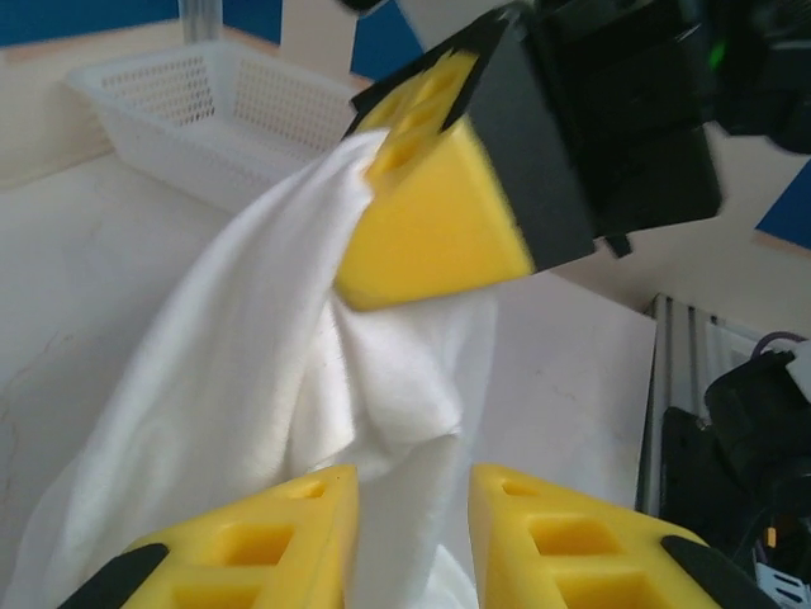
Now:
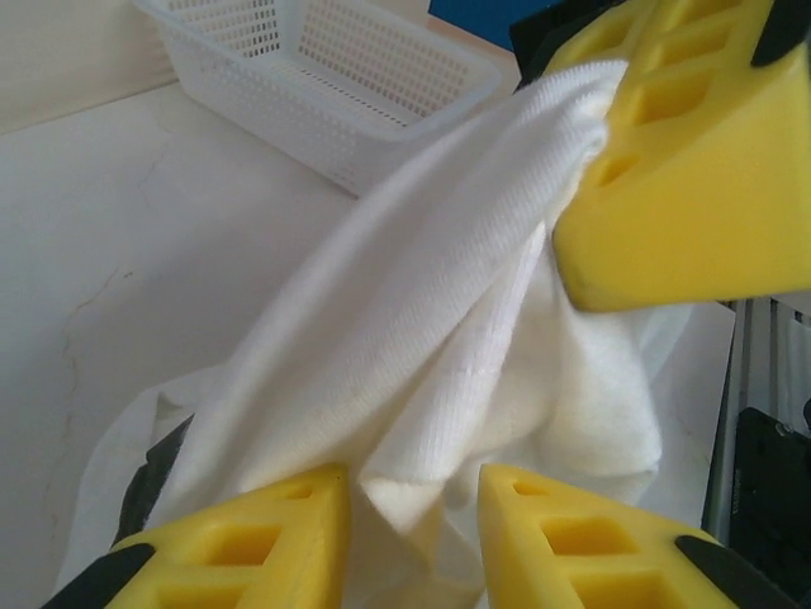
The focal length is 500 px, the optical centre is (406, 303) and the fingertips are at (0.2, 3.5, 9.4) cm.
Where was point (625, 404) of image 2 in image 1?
[413, 380]
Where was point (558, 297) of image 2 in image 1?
[336, 306]
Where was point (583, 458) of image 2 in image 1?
[397, 429]
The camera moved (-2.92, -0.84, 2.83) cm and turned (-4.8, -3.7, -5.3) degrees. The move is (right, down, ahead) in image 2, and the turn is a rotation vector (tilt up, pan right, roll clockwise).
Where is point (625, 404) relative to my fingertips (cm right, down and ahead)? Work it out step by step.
In image 1: (413, 380)
Lens distortion: small
Corrected for the turn = (413, 380) rotated by (4.8, 3.7, 5.3) degrees = (440, 340)
Parallax in x = 440 − 625 = -185 px
Pixels from centre = 440 − 406 = 34 px
Depth = (focal length × move right − pixels from centre × move ahead) ÷ parallax = (500 × (-2.92) − 34 × 2.83) ÷ (-185) = (-1460 − 96.22) ÷ (-185) = -1556.22 ÷ (-185) = 8.4 cm
Right of the camera = (x − centre x) × depth ÷ focal length = (625 − 406) × 8.4 ÷ 500 = 3.7 cm
Down from the camera = (y − centre y) × depth ÷ focal length = (404 − 303) × 8.4 ÷ 500 = 1.7 cm
From the fingertips = (right, down, depth) − fingertips = (3.7, 1.7, 8.4) − (0.2, 3.5, 9.4) = (3.5, -1.8, -1.0) cm
Between the fingers? no
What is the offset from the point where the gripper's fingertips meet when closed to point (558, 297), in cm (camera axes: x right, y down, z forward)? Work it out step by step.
In image 1: (336, 306)
Lens distortion: small
Corrected for the turn = (336, 306) rotated by (4.8, 3.7, 5.3) degrees = (370, 259)
Parallax in x = 370 − 558 = -188 px
Pixels from centre = 370 − 406 = -36 px
Depth = (focal length × move right − pixels from centre × move ahead) ÷ parallax = (500 × (-2.92) − (-36) × 2.83) ÷ (-188) = (-1460 − (-101.88)) ÷ (-188) = -1358.12 ÷ (-188) = 7.2 cm
Right of the camera = (x − centre x) × depth ÷ focal length = (558 − 406) × 7.2 ÷ 500 = 2.2 cm
Down from the camera = (y − centre y) × depth ÷ focal length = (297 − 303) × 7.2 ÷ 500 = -0.1 cm
From the fingertips = (right, down, depth) − fingertips = (2.2, -0.1, 7.2) − (0.2, 3.5, 9.4) = (2.0, -3.6, -2.2) cm
Between the fingers? no
